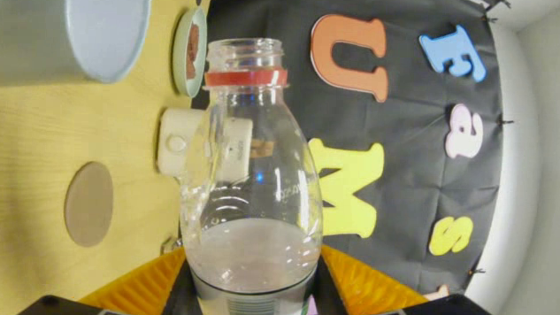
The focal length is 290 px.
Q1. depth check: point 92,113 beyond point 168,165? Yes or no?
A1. No.

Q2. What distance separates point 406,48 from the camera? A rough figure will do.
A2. Roughly 39 inches from the viewpoint.

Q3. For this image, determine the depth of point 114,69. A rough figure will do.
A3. I'd say 4 inches.

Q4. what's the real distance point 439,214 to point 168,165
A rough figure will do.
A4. My estimate is 42 inches.

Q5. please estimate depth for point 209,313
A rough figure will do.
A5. Approximately 5 inches.

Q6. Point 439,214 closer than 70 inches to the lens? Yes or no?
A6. Yes.

